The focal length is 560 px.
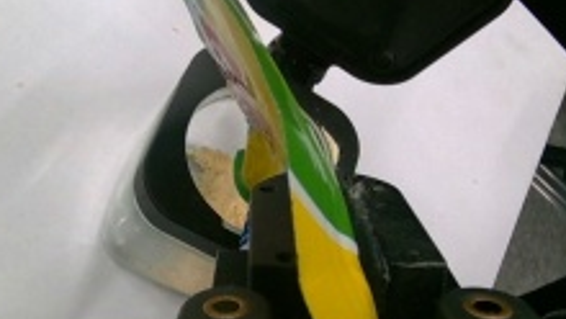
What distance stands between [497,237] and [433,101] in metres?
0.097

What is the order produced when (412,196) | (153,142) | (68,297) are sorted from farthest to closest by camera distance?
1. (412,196)
2. (68,297)
3. (153,142)

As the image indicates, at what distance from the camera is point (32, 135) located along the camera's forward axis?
0.246 meters

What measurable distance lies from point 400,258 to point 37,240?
0.193 m

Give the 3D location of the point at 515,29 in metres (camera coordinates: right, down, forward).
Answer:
(0.176, -0.098, 0.439)

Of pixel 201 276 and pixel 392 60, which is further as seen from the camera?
pixel 201 276

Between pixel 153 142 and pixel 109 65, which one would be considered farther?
pixel 109 65

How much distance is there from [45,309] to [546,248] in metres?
1.368

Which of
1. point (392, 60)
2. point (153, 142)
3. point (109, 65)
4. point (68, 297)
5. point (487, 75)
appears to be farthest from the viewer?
point (487, 75)

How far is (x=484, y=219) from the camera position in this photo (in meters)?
0.360

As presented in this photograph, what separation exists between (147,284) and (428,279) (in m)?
0.189

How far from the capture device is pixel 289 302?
8.4cm

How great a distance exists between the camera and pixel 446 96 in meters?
0.381

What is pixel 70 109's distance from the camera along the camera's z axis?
10.18 inches

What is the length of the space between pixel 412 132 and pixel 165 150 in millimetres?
208

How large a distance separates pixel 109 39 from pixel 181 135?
4.55 inches

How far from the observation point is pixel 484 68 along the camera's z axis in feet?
1.339

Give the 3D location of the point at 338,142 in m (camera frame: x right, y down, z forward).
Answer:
(0.021, -0.006, 0.218)

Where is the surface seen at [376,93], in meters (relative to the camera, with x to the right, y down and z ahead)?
(0.058, -0.040, 0.353)

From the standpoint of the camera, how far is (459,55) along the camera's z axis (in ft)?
1.312

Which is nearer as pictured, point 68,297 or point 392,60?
point 392,60

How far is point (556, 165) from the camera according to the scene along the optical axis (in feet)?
4.714

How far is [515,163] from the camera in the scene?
0.391 m
